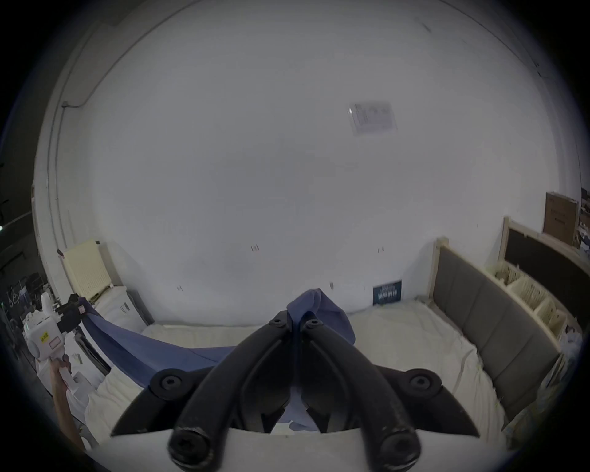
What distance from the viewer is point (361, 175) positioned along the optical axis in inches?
27.78

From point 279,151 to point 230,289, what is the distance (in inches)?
30.72

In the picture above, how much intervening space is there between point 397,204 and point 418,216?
0.142 metres

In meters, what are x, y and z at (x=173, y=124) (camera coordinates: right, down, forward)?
(-0.677, -0.624, 0.685)

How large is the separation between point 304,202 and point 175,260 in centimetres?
86.7

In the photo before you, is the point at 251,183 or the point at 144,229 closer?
the point at 251,183

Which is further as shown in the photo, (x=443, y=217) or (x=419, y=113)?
(x=443, y=217)

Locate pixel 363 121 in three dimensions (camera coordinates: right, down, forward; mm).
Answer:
(308, -513, 631)

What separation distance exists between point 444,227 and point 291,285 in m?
0.900

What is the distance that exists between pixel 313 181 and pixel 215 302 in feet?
2.996

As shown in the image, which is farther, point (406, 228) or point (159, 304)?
point (159, 304)

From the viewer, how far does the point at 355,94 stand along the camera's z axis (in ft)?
1.940

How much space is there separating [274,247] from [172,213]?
0.631 metres

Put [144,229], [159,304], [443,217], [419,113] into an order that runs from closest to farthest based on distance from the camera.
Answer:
[419,113], [443,217], [144,229], [159,304]

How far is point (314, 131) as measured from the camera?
668mm

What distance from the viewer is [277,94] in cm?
62.4

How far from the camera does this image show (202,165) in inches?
29.46

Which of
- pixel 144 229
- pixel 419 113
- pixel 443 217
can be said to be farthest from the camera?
pixel 144 229

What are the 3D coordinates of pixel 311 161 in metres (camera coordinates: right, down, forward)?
(0.073, -0.324, 0.708)

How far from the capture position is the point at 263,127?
677 mm

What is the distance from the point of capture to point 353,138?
2.169 feet

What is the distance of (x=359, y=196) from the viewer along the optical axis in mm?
735

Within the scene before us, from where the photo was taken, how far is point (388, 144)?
648mm
